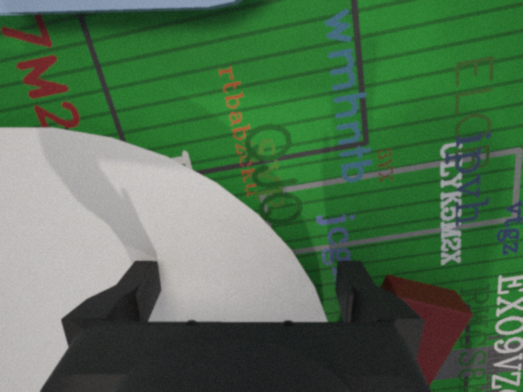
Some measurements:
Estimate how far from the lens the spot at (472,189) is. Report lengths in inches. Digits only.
6.6
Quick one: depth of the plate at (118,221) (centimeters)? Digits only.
16.8
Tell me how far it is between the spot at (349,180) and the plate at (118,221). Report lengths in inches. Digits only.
4.2
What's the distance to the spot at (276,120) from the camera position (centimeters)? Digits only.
15.7
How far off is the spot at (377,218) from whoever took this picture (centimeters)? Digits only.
17.4
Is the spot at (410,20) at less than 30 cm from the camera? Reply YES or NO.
YES
